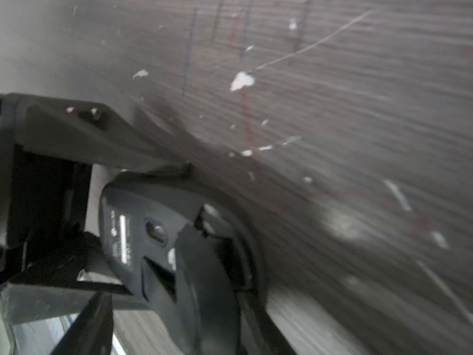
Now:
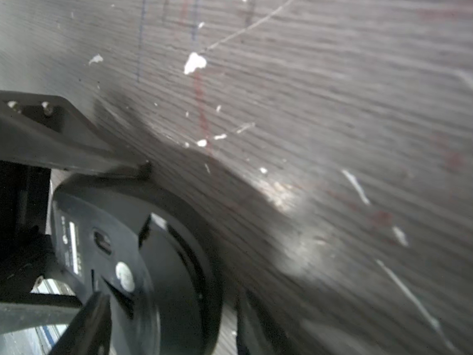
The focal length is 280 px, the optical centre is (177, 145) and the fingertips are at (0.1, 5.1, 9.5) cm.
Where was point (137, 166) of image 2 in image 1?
[182, 165]
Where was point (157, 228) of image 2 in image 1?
[210, 217]
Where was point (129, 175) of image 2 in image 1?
[174, 173]
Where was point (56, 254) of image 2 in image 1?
[103, 246]
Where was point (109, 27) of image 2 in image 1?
[156, 45]
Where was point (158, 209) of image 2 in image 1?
[210, 201]
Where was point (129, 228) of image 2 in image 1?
[185, 217]
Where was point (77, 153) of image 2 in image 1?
[129, 153]
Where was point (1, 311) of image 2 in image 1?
[57, 295]
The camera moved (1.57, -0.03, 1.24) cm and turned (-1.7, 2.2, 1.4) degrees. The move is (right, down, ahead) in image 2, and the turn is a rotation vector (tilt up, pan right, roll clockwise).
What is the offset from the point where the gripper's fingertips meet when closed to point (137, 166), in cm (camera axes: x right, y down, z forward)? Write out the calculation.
In image 1: (182, 165)
Lens distortion: small
Corrected for the turn = (182, 165) rotated by (1.7, -2.2, -1.4) degrees = (172, 157)
Parallax in x = 172 - 137 = 35 px
Pixels from centre = 172 - 177 = -5 px
Depth = (focal length × move right - pixels from centre × move ahead) / parallax = (280 × 1.57 - (-5) × 1.24) / 35 = (439.6 - (-6.2)) / 35 = 445.8 / 35 = 12.7 cm
Right of the camera = (x - centre x) × depth / focal length = (137 - 177) × 12.7 / 280 = -1.8 cm
Down from the camera = (y - centre y) × depth / focal length = (166 - 145) × 12.7 / 280 = 1.0 cm
From the fingertips = (right, down, depth) - fingertips = (-1.8, 1.0, 12.7) - (0.1, 5.1, 9.5) = (-1.9, -4.1, 3.2) cm
Between the fingers? no
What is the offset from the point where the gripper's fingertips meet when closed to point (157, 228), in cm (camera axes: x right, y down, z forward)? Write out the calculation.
In image 1: (210, 217)
Lens distortion: small
Corrected for the turn = (210, 217) rotated by (1.7, -2.2, -1.4) degrees = (201, 207)
Parallax in x = 201 - 157 = 44 px
Pixels from centre = 201 - 177 = 24 px
Depth = (focal length × move right - pixels from centre × move ahead) / parallax = (280 × 1.57 - 24 × 1.24) / 44 = (439.6 - 29.76) / 44 = 409.84 / 44 = 9.3 cm
Right of the camera ≈ -0.7 cm
Down from the camera ≈ 2.6 cm
From the fingertips = (right, down, depth) - fingertips = (-0.7, 2.6, 9.3) - (0.1, 5.1, 9.5) = (-0.8, -2.5, -0.2) cm
Between the fingers? no
